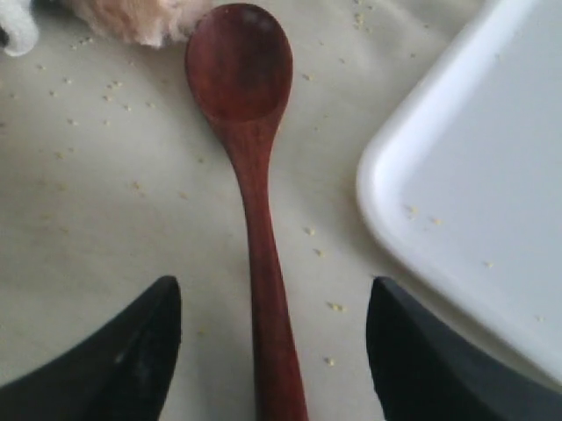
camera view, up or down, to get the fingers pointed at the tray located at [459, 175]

Shift up, then it points at the tray located at [459, 175].

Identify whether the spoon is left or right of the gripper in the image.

Left, as far as I can tell.

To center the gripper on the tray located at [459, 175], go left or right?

Right for the tray located at [459, 175].

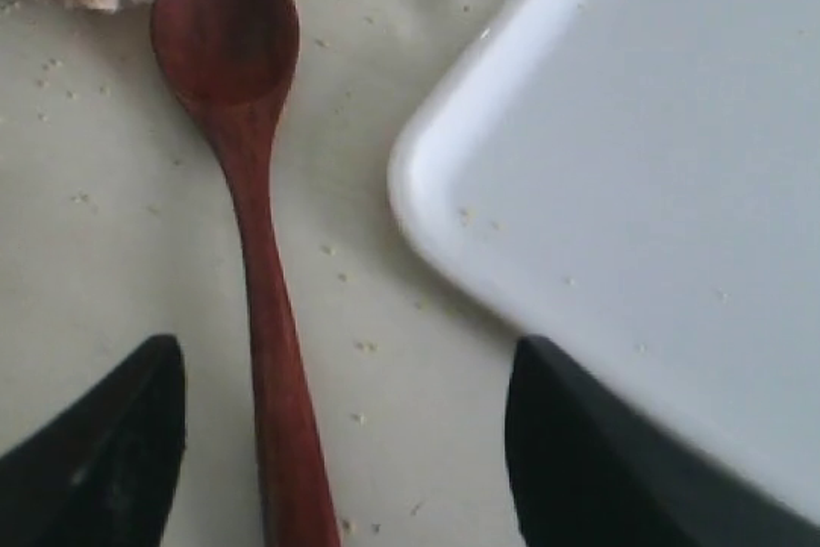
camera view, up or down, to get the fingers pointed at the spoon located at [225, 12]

Shift up, then it points at the spoon located at [225, 12].

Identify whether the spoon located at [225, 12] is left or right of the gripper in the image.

Left, as far as I can tell.

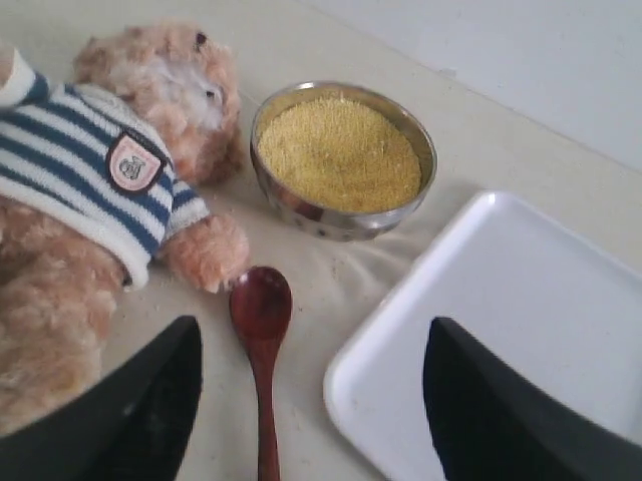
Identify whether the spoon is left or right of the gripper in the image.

Left, as far as I can tell.

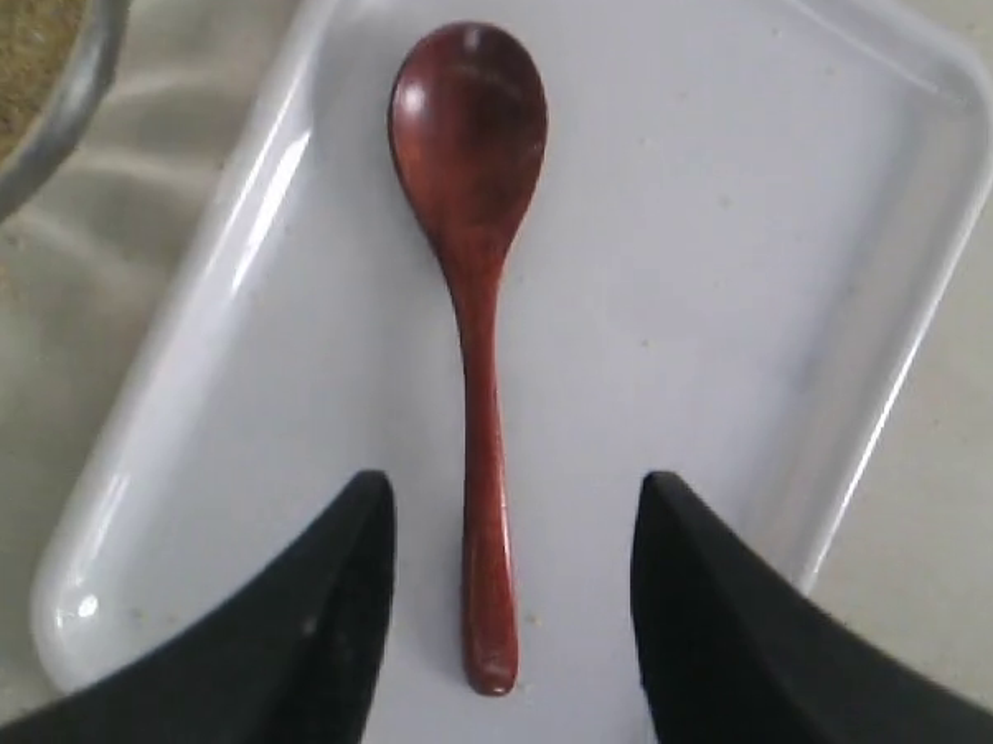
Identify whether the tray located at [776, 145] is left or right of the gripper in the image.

Right, as far as I can tell.

